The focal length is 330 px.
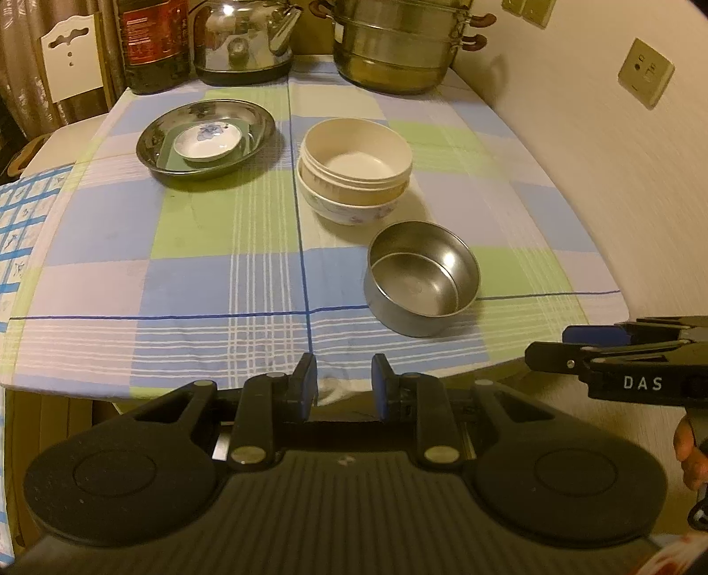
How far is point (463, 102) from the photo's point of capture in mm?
645

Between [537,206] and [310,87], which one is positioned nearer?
[537,206]

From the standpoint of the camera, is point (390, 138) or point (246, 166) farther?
point (246, 166)

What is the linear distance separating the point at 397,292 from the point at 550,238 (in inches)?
10.96

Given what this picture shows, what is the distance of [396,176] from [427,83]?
0.443 m

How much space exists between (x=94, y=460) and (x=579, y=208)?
0.655m

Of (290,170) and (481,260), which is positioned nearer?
(481,260)

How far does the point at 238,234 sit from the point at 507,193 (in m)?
0.406

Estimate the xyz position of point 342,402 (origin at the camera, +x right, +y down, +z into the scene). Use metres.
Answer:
(-0.003, 0.113, 0.291)

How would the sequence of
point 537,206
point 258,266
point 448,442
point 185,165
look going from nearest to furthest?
point 448,442 < point 258,266 < point 185,165 < point 537,206

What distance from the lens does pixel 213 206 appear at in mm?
386

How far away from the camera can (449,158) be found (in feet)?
1.643

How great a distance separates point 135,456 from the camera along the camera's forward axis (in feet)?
0.168

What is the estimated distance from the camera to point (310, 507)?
4.6 centimetres

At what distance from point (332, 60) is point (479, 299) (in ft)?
2.288

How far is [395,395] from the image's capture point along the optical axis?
0.100m

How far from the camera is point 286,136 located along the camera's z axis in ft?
1.604

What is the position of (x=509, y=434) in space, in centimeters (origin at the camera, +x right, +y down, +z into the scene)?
(3.7, 3.5, 6.2)

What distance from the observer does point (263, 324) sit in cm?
30.8

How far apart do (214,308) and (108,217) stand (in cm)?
22.3

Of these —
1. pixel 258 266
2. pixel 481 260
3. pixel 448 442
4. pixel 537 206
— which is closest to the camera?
pixel 448 442

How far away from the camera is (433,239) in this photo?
34.7 cm

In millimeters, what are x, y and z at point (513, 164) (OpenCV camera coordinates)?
(310, -213, 526)
